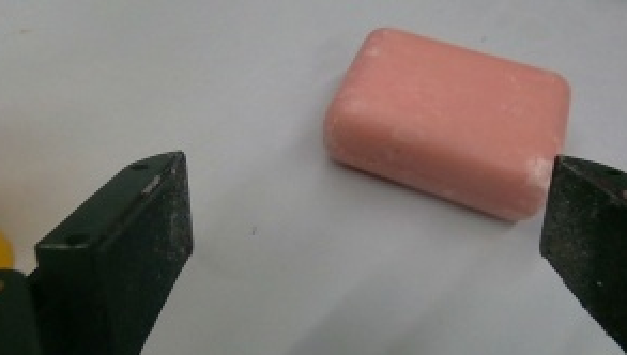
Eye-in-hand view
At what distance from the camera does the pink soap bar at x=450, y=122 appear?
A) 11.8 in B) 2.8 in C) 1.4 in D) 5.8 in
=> D
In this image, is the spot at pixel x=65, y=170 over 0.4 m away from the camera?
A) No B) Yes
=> A
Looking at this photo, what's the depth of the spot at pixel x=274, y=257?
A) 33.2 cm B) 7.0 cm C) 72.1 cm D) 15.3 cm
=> D
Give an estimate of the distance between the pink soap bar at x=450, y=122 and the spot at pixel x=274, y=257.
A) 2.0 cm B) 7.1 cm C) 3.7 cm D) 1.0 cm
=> B
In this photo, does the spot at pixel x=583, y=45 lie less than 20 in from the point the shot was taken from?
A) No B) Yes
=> B
